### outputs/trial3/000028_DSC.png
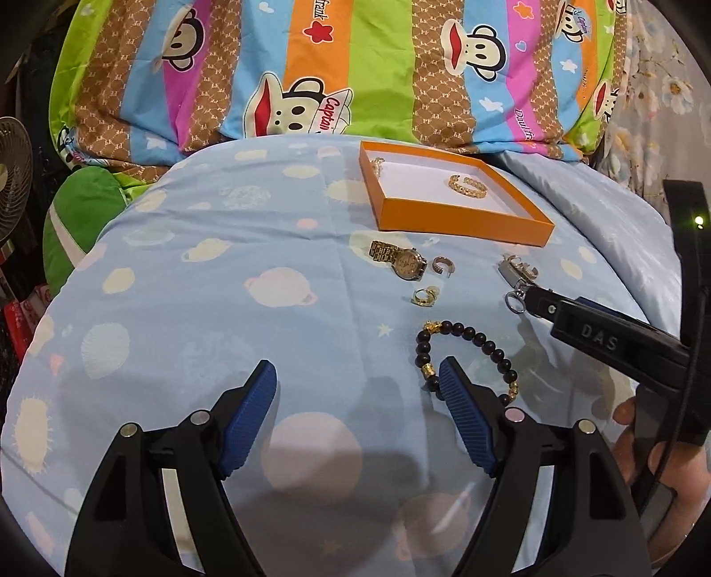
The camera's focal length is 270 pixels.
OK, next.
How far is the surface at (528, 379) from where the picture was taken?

14.6 cm

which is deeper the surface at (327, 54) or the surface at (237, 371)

The surface at (327, 54)

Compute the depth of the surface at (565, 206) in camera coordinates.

35.7 cm

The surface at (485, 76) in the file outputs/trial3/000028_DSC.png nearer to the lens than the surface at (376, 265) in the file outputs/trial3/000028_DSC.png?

No

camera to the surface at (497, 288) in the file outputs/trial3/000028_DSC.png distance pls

20.4 cm

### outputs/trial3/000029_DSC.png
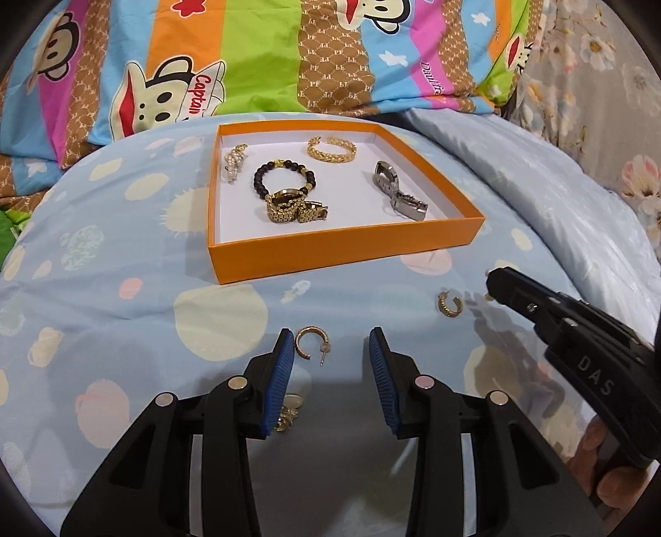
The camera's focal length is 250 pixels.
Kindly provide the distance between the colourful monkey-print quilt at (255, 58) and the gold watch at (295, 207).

36.1 cm

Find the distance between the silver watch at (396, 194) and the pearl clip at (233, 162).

15.7 cm

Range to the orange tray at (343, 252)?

15.6 cm

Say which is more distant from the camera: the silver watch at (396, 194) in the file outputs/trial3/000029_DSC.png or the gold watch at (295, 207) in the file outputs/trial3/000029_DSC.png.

The silver watch

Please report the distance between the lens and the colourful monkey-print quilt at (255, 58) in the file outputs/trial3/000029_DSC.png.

31.4 cm

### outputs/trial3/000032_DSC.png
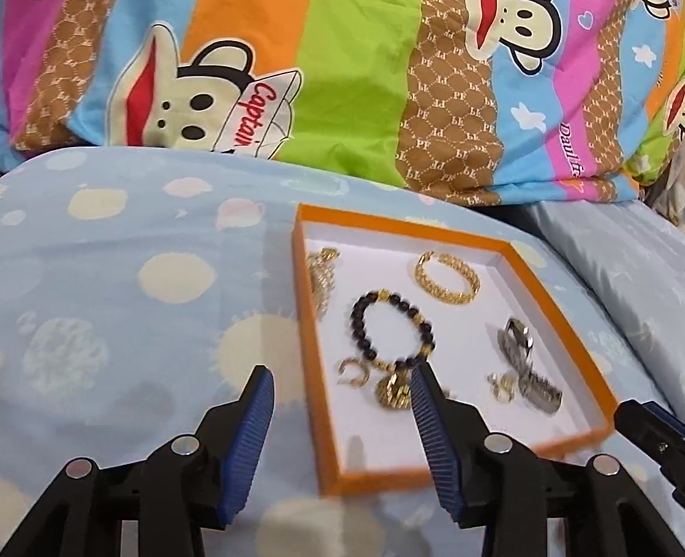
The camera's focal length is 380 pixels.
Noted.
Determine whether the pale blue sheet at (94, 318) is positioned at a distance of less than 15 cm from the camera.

No

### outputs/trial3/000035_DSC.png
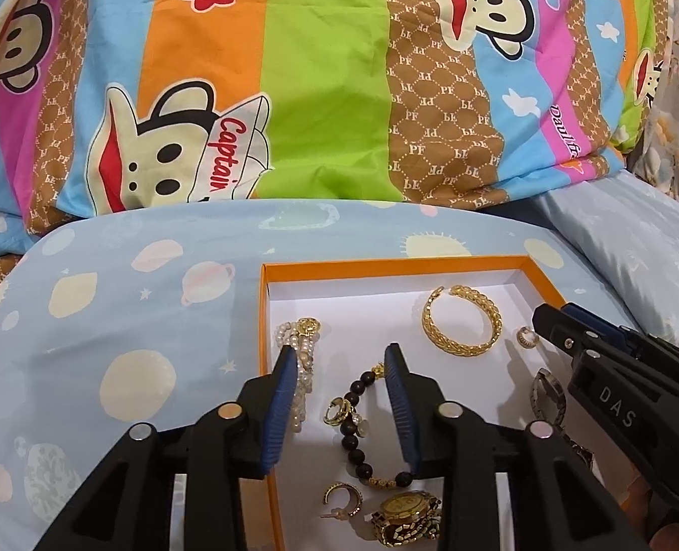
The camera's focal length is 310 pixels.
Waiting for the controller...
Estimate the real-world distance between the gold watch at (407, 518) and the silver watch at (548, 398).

11.1 cm

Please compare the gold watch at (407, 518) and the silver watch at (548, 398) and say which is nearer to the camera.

The gold watch

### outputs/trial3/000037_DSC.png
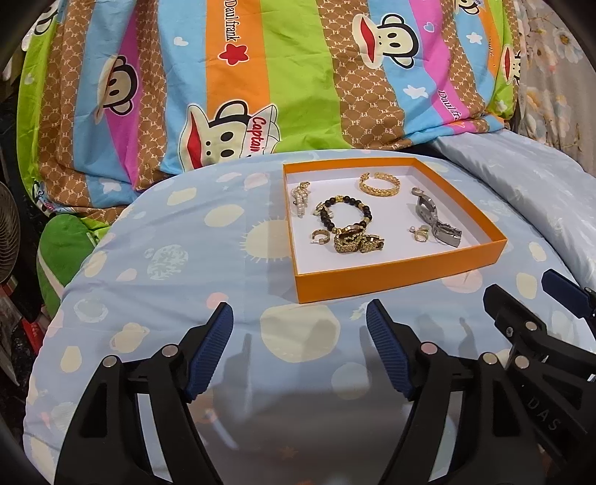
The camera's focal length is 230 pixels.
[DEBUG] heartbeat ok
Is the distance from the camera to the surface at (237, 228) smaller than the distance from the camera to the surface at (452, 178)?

Yes

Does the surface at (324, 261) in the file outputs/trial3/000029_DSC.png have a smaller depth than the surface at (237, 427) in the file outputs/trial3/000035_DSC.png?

No

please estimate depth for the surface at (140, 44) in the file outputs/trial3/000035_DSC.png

20.5 cm

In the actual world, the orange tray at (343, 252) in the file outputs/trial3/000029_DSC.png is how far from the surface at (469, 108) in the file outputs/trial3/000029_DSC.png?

67.1 cm

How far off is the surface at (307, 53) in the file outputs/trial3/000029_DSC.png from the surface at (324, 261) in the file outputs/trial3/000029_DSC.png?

44.7 cm

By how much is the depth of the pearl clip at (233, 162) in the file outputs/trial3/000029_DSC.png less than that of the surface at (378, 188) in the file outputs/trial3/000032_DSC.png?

18.9 cm

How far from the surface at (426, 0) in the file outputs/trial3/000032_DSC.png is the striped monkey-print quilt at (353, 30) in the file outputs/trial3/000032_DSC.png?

13.0 cm

